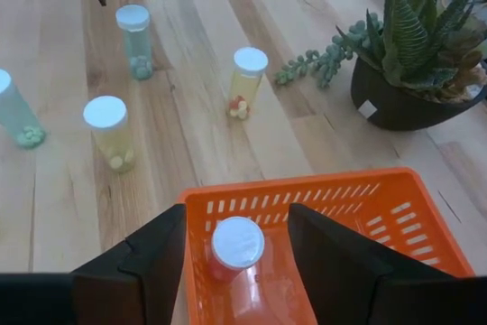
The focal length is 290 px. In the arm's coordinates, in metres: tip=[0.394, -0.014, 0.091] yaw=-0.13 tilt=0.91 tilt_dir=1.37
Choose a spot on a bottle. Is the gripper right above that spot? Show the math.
Bottle: at (237, 246)
Where the gripper would land: (223, 245)
Error right in the image ≈ 0.007 m
Error up in the image ≈ 0.000 m
Image right, in the arm's axes = (cos(yaw), sin(yaw)) = (cos(-0.13), sin(-0.13)) = (0.992, -0.130)
Image up, in the arm's axes = (-sin(yaw), cos(yaw)) = (0.130, 0.992)
Move = error right · image right + error up · image up = 0.007 · (0.992, -0.130) + 0.000 · (0.130, 0.992) = (0.007, -0.001) m
Target = tip + move = (0.394, -0.014) + (0.007, -0.001) = (0.401, -0.015) m
Distance to move = √(0.007² + (-0.001)²) = 0.007 m
Lined up (within 0.02 m)? 0.007 < 0.02, so yes
